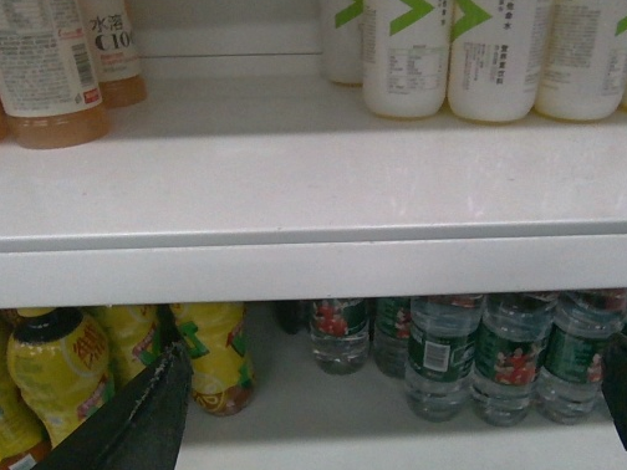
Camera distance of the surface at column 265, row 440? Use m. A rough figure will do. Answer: 0.48
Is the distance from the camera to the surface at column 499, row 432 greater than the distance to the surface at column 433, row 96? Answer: yes
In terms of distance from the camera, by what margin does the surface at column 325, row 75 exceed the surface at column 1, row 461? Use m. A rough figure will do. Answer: 0.10
